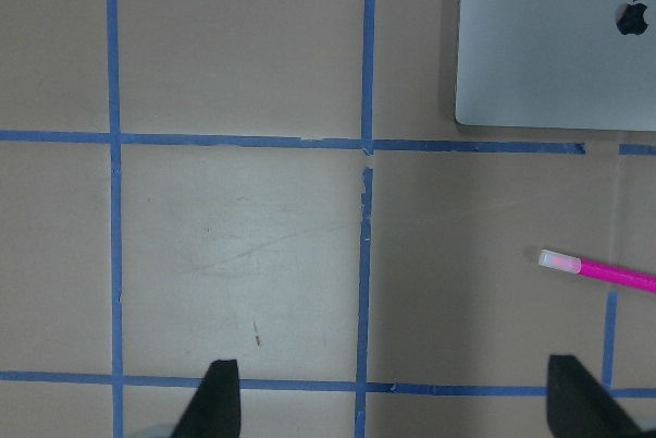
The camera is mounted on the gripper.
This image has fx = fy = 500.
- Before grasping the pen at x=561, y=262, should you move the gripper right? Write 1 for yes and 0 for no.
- 1
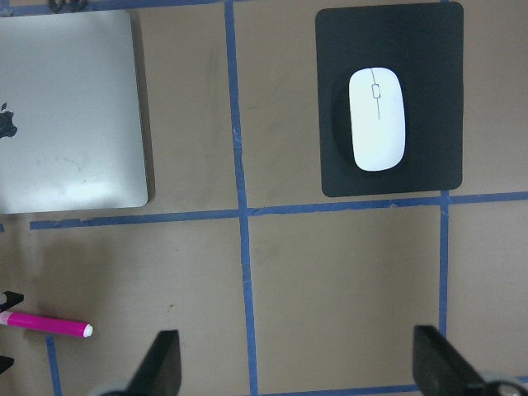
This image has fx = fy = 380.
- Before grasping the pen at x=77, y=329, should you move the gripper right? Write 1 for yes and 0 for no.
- 0
